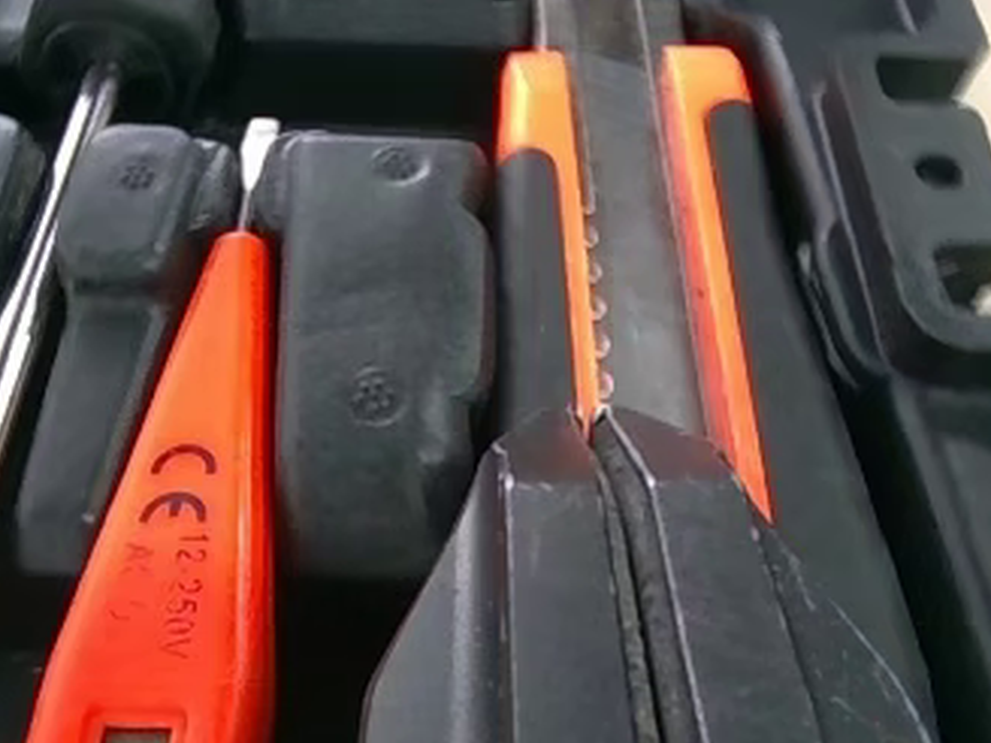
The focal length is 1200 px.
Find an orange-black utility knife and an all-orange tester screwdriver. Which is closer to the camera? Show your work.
Orange-black utility knife: at (623, 237), depth ≈ 12.9 cm
All-orange tester screwdriver: at (149, 656), depth ≈ 9.5 cm
Comparison: 9.5 < 12.9
Closer to the camera: all-orange tester screwdriver
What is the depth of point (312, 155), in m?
0.128
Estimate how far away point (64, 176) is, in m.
0.129
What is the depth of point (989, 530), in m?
0.104
